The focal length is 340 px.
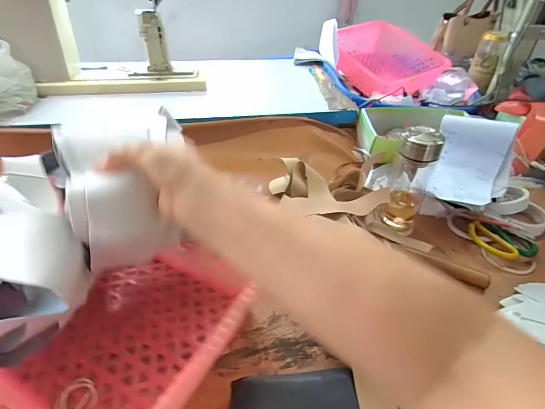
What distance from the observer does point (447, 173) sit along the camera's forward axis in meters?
0.682

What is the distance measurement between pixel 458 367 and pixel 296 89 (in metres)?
0.963

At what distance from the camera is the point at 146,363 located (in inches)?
17.26

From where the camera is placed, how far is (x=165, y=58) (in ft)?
3.353

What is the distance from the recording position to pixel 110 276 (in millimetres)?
545

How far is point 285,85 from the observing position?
108.1 cm

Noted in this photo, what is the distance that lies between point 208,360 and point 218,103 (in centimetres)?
80.1

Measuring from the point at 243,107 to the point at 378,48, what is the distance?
72.4 cm

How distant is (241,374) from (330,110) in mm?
705

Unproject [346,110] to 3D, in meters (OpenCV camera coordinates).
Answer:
(0.200, -0.254, 0.917)

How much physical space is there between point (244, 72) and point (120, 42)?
5.047 ft

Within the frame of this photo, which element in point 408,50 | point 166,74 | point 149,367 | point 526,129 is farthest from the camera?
point 408,50

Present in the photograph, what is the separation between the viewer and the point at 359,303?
0.222 m

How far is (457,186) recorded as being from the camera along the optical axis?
0.653 m

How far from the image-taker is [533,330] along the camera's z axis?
47.2cm

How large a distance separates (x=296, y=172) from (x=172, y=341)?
344 millimetres

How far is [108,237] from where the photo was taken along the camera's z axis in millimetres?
336

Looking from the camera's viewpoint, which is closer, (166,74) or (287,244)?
(287,244)

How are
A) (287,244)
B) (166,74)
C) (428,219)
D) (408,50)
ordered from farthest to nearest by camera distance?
(408,50) → (166,74) → (428,219) → (287,244)

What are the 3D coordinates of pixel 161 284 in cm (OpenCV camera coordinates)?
(-17.6, 12.8, 54.1)

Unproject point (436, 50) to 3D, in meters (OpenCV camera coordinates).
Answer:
(0.603, -0.567, 1.253)

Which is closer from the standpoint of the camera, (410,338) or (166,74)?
(410,338)

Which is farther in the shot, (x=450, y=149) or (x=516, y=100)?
(x=516, y=100)
